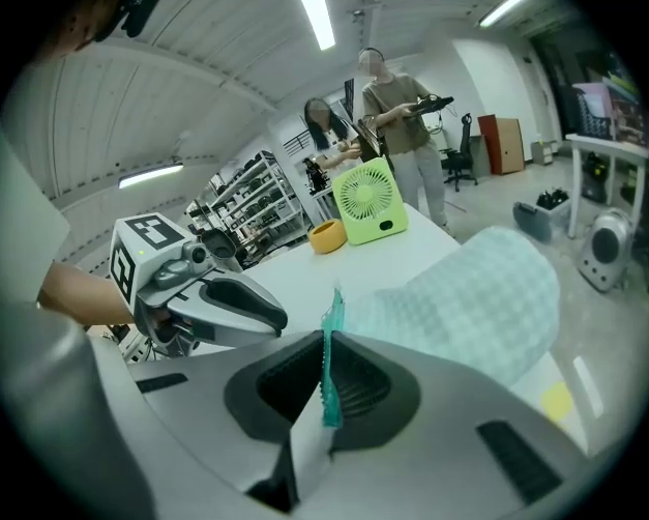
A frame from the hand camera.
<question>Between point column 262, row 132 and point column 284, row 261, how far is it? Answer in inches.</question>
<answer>~145.3 inches</answer>
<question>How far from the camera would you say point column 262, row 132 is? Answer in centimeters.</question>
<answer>~266.3 centimeters</answer>
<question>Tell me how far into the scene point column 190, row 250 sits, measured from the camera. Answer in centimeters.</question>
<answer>~13.9 centimeters</answer>
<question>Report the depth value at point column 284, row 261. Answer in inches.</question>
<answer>~19.6 inches</answer>
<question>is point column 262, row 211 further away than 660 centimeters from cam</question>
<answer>no</answer>
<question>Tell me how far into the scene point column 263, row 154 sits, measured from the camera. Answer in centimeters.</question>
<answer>~253.2 centimeters</answer>
